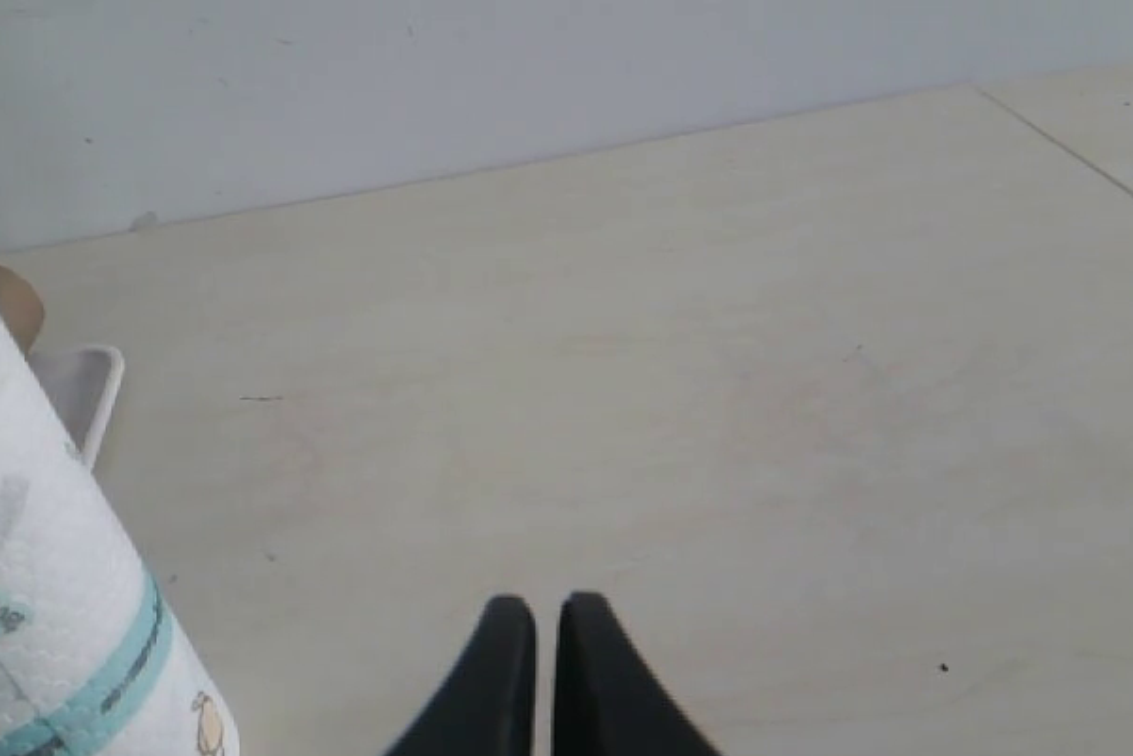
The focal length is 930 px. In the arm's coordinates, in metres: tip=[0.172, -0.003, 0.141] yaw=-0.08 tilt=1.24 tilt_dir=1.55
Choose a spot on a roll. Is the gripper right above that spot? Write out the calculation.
Roll: pixel (48, 643)
Spot straight below the gripper: below the image
Error right in the image ≈ -0.132 m
Error up in the image ≈ 0.067 m
Image right, in the arm's axes = (cos(yaw), sin(yaw)) = (cos(-0.08), sin(-0.08)) = (0.997, -0.080)
Image up, in the arm's axes = (-sin(yaw), cos(yaw)) = (0.080, 0.997)
Move = error right · image right + error up · image up = -0.132 · (0.997, -0.080) + 0.067 · (0.080, 0.997) = (-0.126, 0.077) m
New position = tip + move = (0.172, -0.003) + (-0.126, 0.077) = (0.046, 0.074) m
Length of the move = √((-0.126)² + 0.077²) = 0.148 m
Lined up (within 0.02 m)? 0.148 ≥ 0.02, so no
